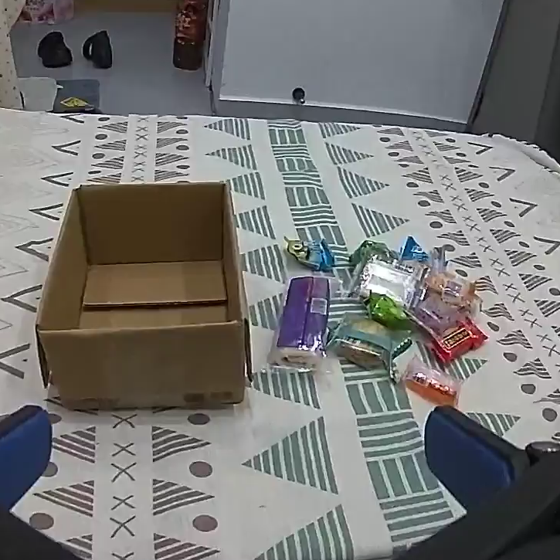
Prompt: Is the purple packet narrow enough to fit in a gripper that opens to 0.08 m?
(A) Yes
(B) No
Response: A

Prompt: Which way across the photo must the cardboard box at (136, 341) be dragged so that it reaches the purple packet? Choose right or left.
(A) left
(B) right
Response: B

